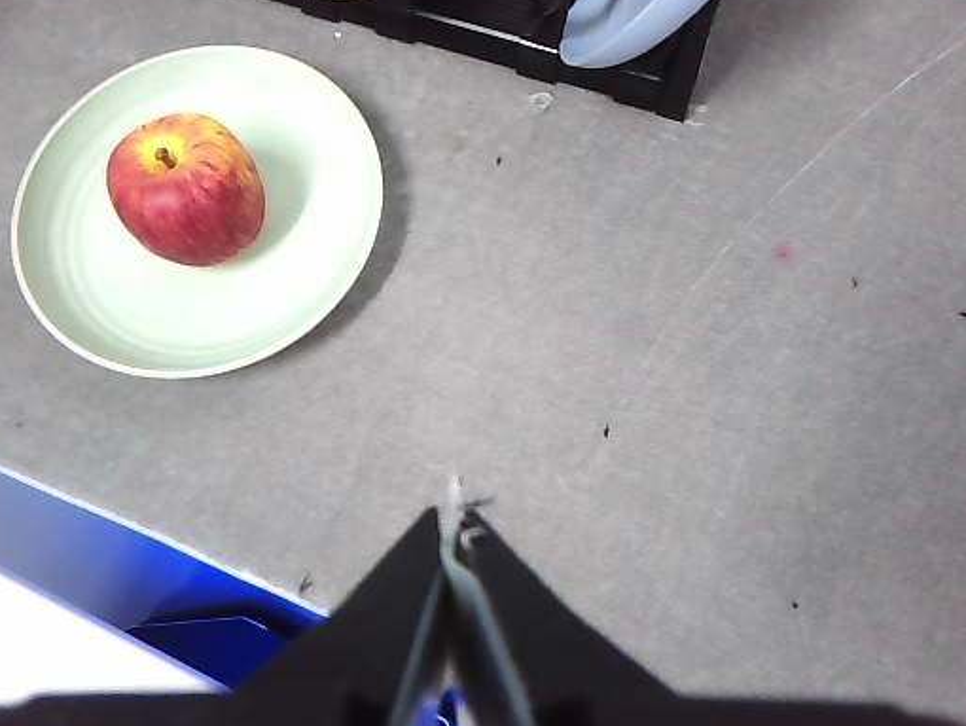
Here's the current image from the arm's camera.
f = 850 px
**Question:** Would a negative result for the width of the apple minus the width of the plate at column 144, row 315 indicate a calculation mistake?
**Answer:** No

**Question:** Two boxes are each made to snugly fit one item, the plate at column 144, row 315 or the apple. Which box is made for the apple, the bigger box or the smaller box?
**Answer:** The smaller box

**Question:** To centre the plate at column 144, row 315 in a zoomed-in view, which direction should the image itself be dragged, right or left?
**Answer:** Right

